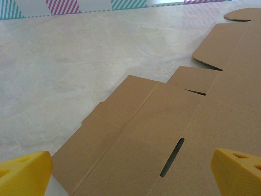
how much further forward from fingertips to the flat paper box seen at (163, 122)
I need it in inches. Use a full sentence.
The fingertips would draw even with the flat paper box seen at (163, 122) after a forward move of 2.6 inches.
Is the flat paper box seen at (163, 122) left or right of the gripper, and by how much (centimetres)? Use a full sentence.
Seen from the wrist camera, the flat paper box seen at (163, 122) is offset from the fingertips by 3.3 centimetres to the right.
